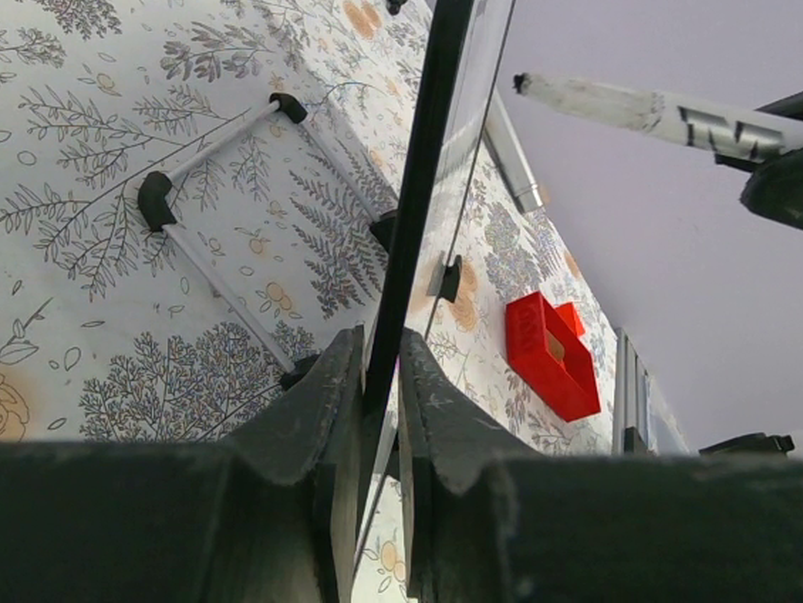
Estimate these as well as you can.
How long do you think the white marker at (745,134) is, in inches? 2.5 inches
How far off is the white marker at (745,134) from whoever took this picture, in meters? 0.127 meters
